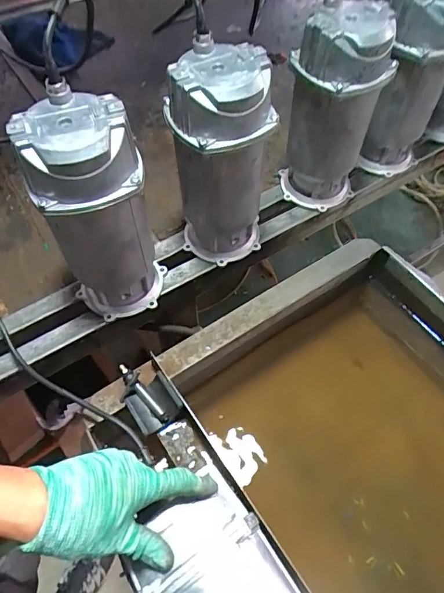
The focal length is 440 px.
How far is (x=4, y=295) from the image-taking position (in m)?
0.739

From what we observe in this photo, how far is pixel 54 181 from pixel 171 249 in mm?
311

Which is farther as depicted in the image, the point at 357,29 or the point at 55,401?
the point at 55,401

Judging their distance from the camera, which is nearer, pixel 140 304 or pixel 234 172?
pixel 234 172

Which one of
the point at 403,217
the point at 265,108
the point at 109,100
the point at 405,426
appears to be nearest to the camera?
the point at 109,100

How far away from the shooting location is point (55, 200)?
47.7 cm

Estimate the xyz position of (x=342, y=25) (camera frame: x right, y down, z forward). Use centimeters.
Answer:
(15.3, -34.3, 55.4)

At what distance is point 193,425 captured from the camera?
1.880 ft

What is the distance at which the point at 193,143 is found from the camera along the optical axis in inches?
21.07

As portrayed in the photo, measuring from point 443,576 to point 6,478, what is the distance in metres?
0.646

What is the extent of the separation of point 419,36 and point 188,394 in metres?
0.640

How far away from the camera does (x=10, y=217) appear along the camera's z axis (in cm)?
82.0

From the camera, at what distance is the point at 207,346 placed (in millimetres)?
648

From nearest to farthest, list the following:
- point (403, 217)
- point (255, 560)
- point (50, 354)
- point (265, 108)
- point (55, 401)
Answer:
point (255, 560) → point (265, 108) → point (50, 354) → point (55, 401) → point (403, 217)

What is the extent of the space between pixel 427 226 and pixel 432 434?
1.391 meters

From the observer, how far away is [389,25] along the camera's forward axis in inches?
22.38

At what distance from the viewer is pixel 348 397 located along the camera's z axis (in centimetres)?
79.4

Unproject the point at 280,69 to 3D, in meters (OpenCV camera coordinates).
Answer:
(0.139, -0.541, 1.045)

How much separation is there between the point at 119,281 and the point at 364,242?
0.415m

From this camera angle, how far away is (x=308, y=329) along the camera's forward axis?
81.0 cm

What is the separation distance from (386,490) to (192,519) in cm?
44.2

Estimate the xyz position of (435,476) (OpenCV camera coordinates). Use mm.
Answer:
(354, 297, 724)

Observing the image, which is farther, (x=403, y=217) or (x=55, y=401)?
(x=403, y=217)
